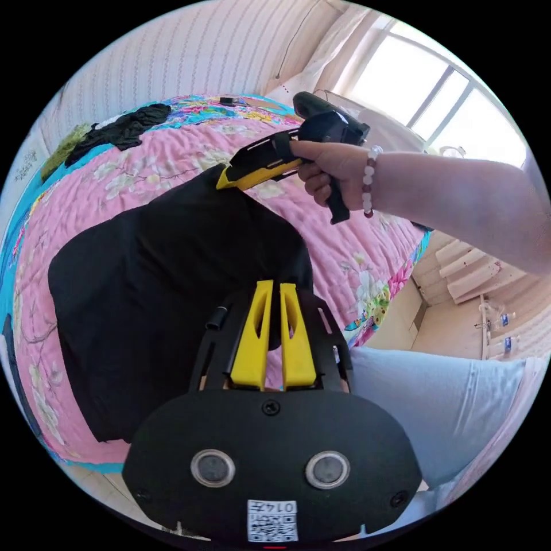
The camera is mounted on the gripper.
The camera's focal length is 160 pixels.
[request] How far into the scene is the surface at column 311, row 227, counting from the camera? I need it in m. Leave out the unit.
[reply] 0.399
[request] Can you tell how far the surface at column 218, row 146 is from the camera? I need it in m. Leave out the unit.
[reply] 0.458
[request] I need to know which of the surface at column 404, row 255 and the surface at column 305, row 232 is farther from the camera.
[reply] surface at column 404, row 255
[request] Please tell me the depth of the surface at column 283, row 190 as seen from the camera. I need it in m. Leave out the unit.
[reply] 0.431
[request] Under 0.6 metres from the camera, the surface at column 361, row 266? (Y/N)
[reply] Y
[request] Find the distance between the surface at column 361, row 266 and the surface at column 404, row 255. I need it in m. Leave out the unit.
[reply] 0.336
